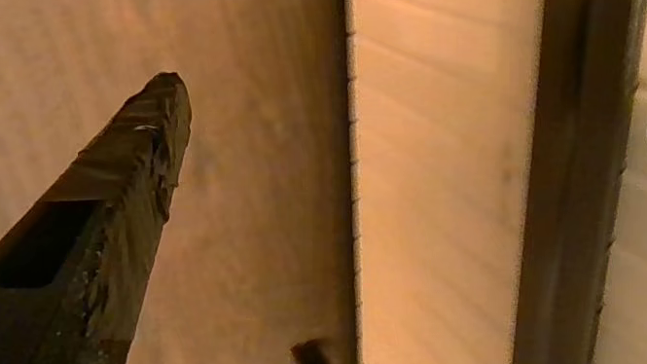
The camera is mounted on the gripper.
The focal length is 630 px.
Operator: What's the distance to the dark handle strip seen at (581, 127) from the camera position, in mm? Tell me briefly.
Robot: Around 150 mm.
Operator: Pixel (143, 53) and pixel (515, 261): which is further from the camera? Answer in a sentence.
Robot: Pixel (143, 53), it's more distant.
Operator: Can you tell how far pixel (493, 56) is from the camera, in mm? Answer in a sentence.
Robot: Its depth is about 193 mm.
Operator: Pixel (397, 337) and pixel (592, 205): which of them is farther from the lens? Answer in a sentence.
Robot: Pixel (397, 337) sits farther back.
